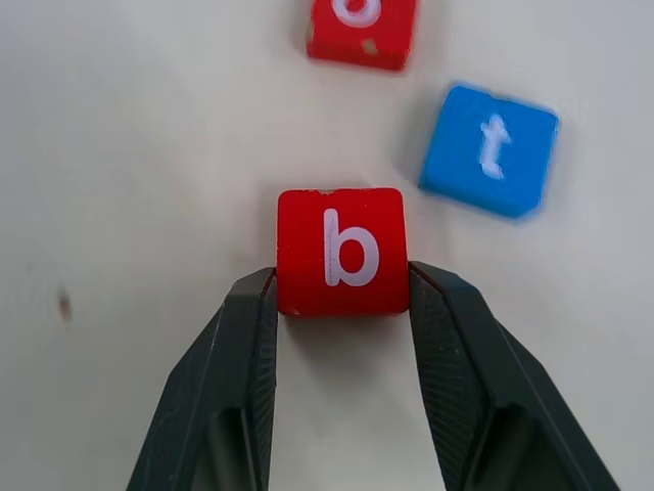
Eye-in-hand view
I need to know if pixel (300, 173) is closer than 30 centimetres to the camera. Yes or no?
yes

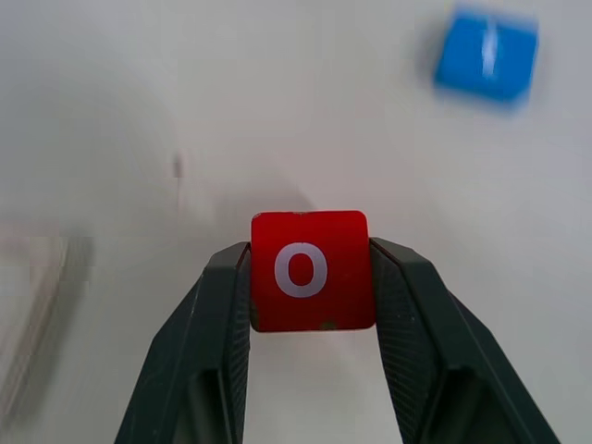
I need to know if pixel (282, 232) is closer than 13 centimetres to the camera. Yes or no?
yes

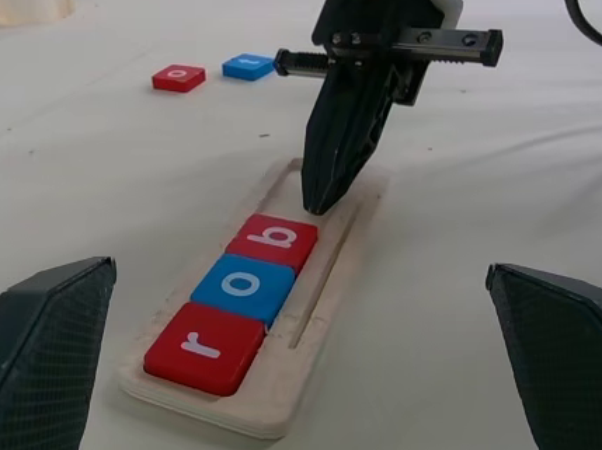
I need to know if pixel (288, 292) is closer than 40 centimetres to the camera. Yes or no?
yes

